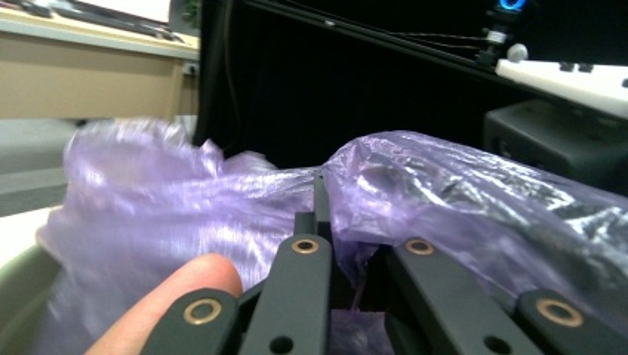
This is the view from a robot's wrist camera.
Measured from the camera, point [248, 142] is 1.6 m away.
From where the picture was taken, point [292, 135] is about 1.4 m away.
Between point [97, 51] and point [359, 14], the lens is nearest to point [359, 14].
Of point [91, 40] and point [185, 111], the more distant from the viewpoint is point [185, 111].
